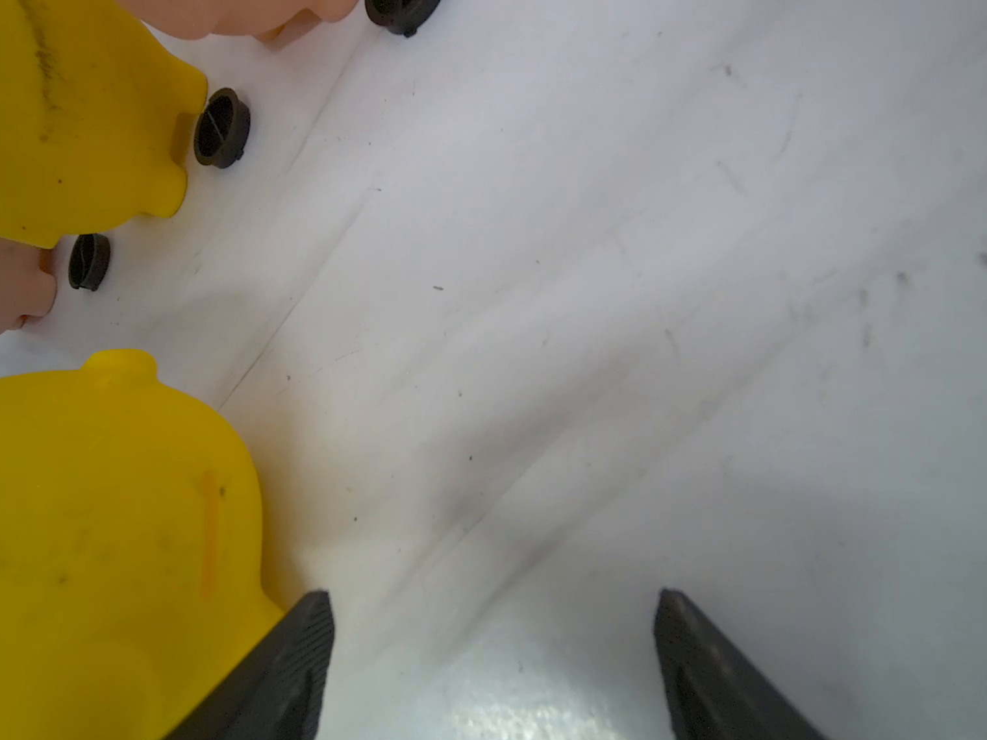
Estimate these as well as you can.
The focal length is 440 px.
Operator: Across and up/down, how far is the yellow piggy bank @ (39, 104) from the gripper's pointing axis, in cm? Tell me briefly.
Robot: You'd move 18 centimeters to the left and 10 centimeters up.
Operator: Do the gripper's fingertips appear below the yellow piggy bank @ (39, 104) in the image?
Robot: Yes.
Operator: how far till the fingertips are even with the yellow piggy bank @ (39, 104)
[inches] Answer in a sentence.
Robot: In the gripper's forward direction, the gap from the tips to the yellow piggy bank @ (39, 104) measures 5 inches.
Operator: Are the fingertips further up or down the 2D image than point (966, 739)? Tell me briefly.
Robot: In the 2D image, the fingertips appear further up.
